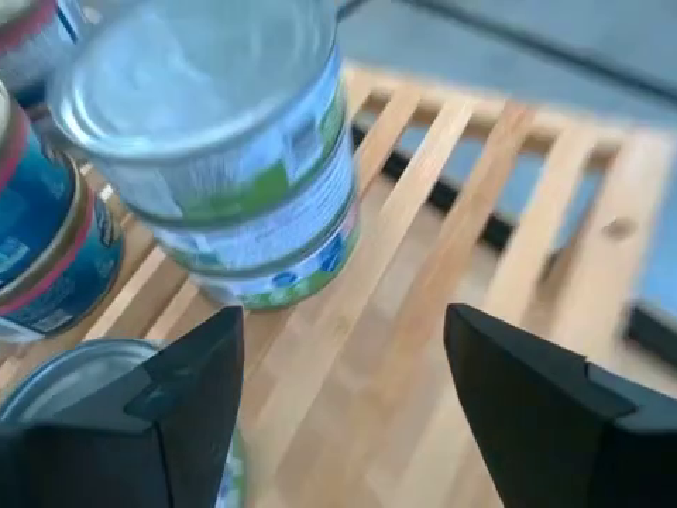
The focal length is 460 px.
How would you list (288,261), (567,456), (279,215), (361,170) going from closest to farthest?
(567,456)
(279,215)
(288,261)
(361,170)

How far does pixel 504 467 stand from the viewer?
0.084 meters

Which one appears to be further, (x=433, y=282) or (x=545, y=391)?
(x=433, y=282)

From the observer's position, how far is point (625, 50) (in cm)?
161.1

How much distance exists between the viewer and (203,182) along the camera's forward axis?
0.119 meters

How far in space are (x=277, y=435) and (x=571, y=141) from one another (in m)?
0.181

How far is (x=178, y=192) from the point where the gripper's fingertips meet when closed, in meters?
0.059

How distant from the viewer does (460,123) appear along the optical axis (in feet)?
0.750

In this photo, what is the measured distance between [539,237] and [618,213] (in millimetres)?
34

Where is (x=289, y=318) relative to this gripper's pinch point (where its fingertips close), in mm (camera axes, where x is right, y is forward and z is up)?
(-22, 79, -8)

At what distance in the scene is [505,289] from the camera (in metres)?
0.184

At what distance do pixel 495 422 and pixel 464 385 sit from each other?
0.50 inches

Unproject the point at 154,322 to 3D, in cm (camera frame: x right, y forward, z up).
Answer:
(-8.1, 19.5, -3.0)

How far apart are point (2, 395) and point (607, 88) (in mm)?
1789

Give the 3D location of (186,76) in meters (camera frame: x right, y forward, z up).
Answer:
(-0.040, 0.118, 0.047)

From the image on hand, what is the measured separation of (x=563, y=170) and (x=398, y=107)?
0.084 metres

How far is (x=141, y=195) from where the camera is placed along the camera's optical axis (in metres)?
0.123

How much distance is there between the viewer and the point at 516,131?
8.77 inches

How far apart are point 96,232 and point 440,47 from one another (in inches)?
70.83

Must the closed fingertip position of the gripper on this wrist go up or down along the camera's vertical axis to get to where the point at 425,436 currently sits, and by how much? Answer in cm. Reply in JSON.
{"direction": "down", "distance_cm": 4.5}

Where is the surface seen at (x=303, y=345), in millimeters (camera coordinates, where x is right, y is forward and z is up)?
(-14, 184, -36)

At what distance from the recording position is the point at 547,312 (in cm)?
17.8

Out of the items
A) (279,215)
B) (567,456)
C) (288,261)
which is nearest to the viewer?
(567,456)

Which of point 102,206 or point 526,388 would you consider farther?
point 102,206

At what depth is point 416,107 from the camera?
0.242 m

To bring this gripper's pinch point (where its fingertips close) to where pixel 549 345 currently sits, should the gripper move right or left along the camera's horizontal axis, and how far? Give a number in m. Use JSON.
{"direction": "right", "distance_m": 0.036}
